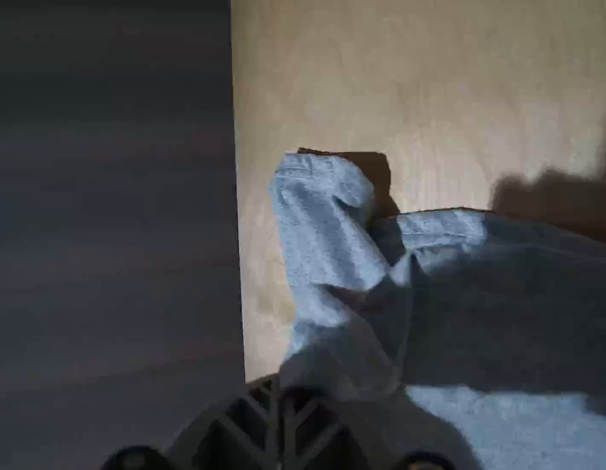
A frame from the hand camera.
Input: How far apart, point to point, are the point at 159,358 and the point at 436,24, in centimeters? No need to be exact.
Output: 90 cm
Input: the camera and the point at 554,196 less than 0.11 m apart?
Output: No
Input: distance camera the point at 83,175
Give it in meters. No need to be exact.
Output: 0.77 m
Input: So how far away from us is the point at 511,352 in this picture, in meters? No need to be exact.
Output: 0.13 m
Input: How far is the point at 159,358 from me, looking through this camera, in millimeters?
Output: 904 mm
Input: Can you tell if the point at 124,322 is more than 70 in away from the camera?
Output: No
